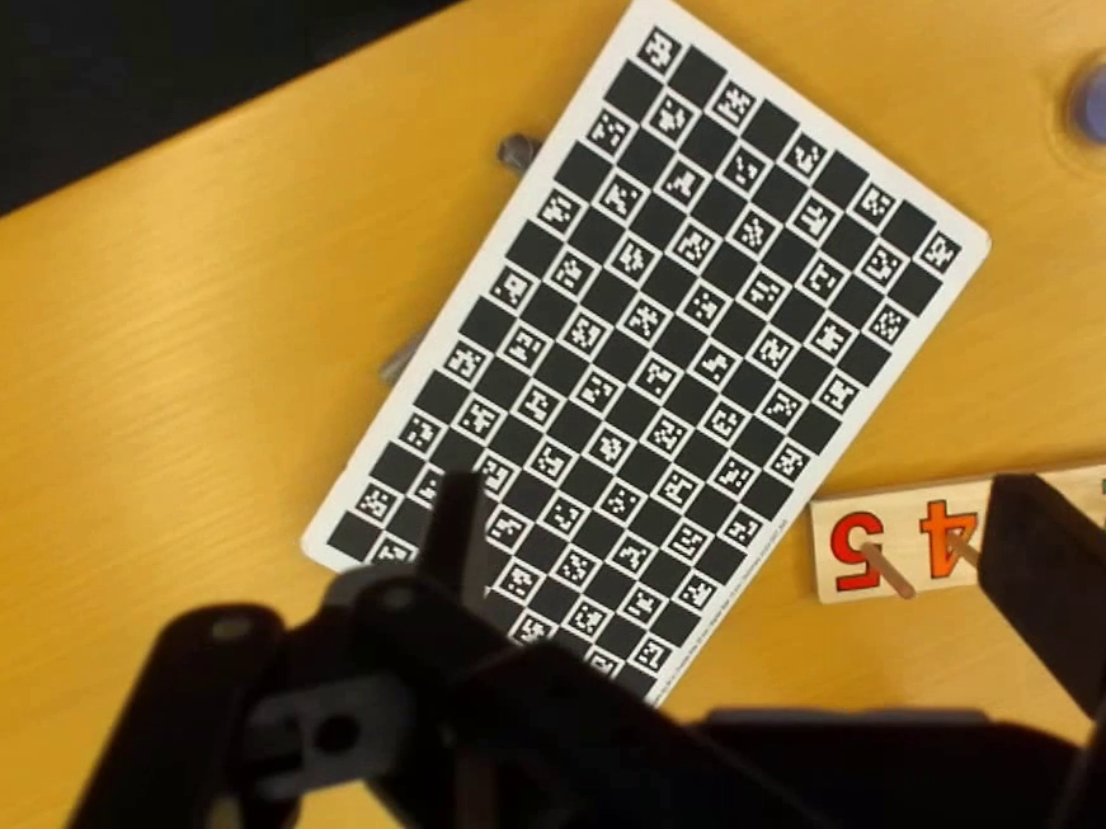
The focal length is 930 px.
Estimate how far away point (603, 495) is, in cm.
44.8
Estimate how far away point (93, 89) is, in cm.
135.2
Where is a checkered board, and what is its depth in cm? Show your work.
Location: (719, 272)
Endpoints: (470, 265), (818, 484)
Span in pixels = sqrt((818 - 470)**2 + (484 - 265)**2) = 411 px
Actual span ~ 19.9 cm
Distance from the camera = focal length * actual span / span in pixels = 930 * 19.9 / 411 = 45.0 cm
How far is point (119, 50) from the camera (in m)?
1.340
